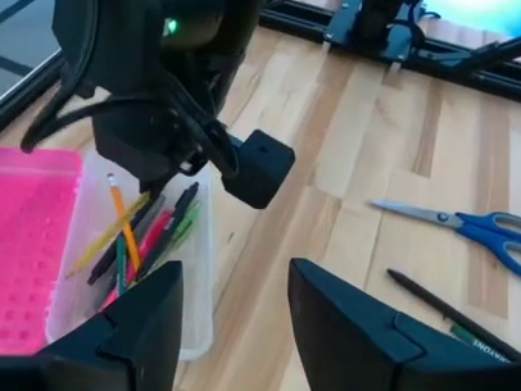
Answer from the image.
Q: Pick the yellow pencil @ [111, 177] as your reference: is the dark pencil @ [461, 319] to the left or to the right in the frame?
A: Right
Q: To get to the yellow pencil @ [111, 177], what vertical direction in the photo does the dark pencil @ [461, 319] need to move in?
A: Up
